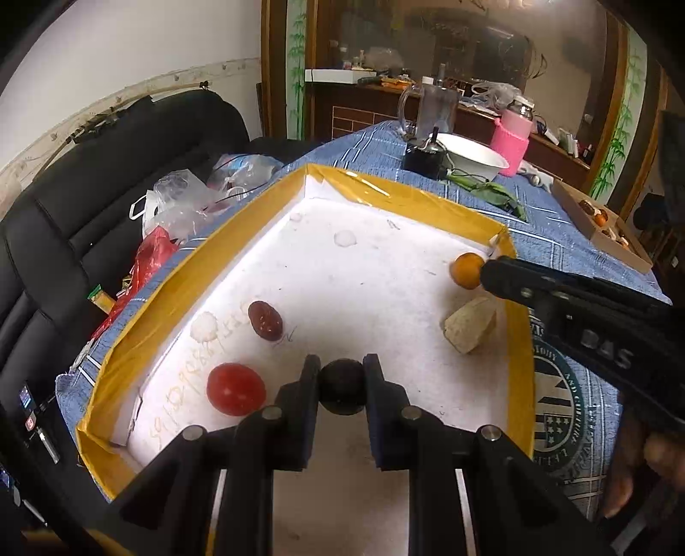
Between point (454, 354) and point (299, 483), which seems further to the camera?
point (454, 354)

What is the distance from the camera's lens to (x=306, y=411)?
0.078 m

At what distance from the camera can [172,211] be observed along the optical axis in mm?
530

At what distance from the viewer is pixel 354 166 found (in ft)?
1.130

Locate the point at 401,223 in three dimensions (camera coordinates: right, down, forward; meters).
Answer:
(0.065, -0.075, 0.268)

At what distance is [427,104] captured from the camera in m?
0.395

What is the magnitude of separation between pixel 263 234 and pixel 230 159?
2.317ft

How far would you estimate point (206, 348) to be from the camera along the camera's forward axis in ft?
0.511

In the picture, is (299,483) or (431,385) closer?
(299,483)

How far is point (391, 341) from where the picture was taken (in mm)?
177

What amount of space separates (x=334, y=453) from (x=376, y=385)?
0.214 feet

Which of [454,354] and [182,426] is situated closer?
[182,426]

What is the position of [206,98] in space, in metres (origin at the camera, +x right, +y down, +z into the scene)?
(-0.522, -0.764, 0.711)

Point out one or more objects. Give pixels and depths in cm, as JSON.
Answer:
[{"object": "tomato", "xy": [235, 388], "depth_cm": 12.0}, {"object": "orange", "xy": [466, 270], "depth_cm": 20.7}, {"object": "oval red date", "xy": [265, 320], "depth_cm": 16.1}]

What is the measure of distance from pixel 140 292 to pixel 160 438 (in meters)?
0.131

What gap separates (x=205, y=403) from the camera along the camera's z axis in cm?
13.3

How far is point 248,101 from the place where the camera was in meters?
1.080

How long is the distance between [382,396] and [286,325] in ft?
0.344
